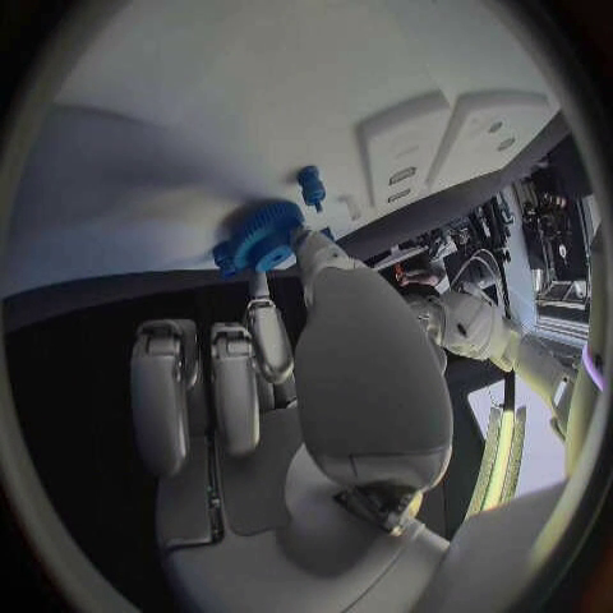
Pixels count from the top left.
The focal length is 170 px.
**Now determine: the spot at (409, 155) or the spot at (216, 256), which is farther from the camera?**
spot at (216, 256)

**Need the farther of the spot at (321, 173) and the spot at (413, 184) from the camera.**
spot at (413, 184)

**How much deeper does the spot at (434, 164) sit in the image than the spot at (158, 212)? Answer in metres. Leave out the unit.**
0.030

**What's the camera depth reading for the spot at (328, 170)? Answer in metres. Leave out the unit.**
0.091

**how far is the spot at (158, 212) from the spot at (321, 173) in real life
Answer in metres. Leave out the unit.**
0.092

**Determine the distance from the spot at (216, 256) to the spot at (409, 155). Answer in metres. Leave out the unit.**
0.149

